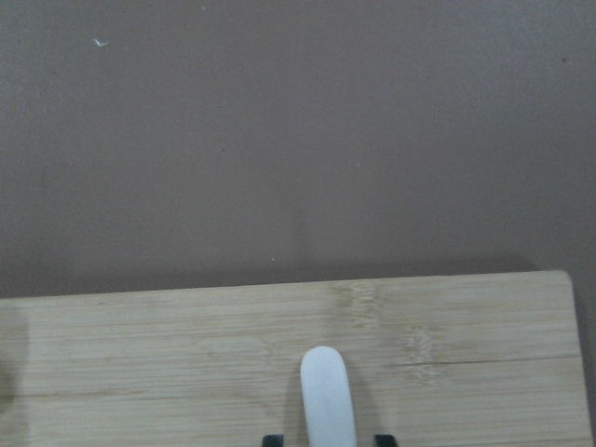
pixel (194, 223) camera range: 20 centimeters
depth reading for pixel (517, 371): 17 centimeters
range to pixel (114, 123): 20 centimeters
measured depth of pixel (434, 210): 20 centimeters
